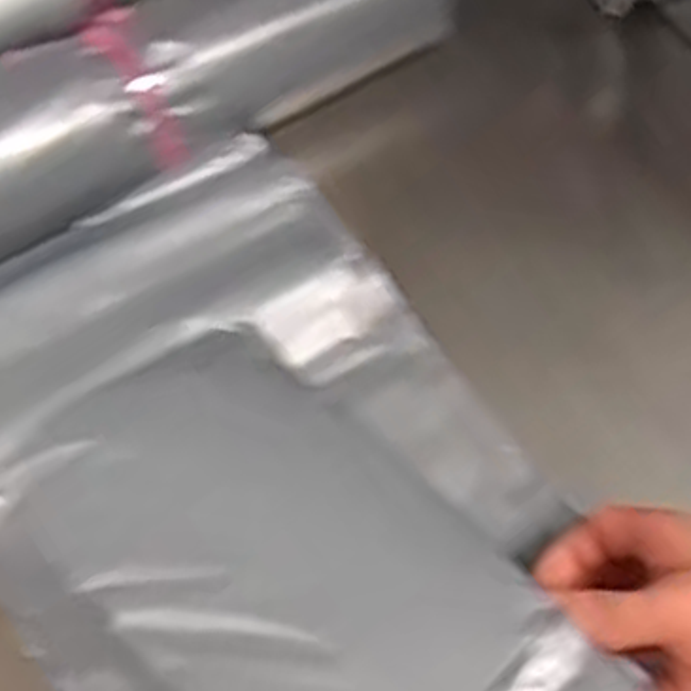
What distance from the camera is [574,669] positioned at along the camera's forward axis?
481 millimetres

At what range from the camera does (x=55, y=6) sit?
29.88 inches

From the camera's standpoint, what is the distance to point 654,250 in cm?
96.2

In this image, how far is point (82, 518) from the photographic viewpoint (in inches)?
21.61

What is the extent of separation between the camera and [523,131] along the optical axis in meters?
0.961

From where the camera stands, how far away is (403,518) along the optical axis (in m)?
0.540

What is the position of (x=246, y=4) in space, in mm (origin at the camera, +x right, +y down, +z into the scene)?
(-60, -208, 788)

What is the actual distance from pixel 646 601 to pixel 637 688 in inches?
1.45

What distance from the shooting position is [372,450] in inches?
22.27

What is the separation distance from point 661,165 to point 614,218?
7.4 cm

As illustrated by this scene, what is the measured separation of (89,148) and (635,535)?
1.175 ft

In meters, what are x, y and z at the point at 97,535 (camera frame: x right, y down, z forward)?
(-0.102, 0.078, 0.545)

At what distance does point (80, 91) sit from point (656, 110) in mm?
394

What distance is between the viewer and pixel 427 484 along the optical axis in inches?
21.97

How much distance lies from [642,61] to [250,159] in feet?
0.928

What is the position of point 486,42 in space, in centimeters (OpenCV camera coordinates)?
(10.1, -21.8, 91.8)

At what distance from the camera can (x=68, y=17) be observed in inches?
29.98
